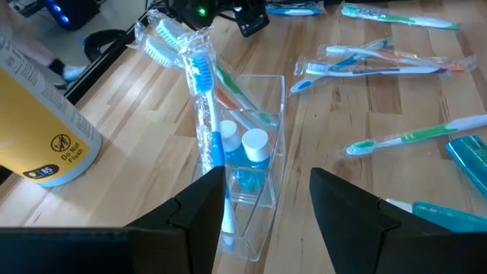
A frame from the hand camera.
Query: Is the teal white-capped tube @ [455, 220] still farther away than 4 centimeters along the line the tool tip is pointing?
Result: yep
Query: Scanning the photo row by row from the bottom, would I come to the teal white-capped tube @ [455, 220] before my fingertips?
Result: Yep.
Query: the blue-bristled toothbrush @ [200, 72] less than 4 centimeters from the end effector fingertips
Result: nope
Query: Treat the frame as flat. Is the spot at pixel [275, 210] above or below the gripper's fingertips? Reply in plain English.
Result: In the frame, the spot at pixel [275, 210] is below the gripper's fingertips.
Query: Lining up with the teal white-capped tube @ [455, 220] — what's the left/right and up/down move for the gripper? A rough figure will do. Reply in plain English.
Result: Just 17 centimeters to the right and 8 centimeters down.
